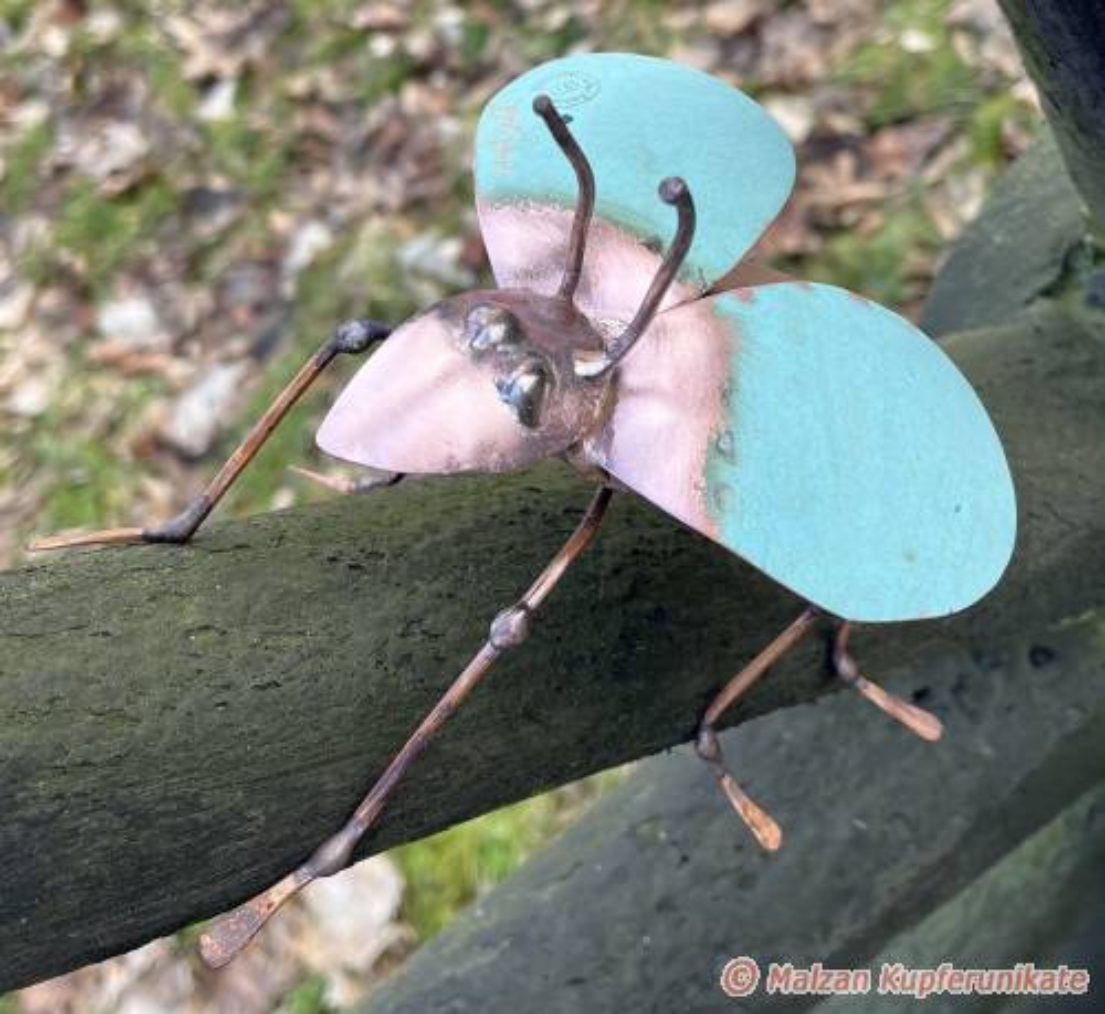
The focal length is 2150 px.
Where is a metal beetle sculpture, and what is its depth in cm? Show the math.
Pixel: (664, 392)
Endpoints: (345, 325), (1008, 478)
Apparent size = √((1008 - 345)² + (478 - 325)²) = 680 px
Physical size ≈ 18.0 cm
Depth = focal length · physical size / apparent size = 2150 · 18.0 / 680 = 56.9 cm
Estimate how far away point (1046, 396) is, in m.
0.758
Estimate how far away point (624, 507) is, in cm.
63.0
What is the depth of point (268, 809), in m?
0.546
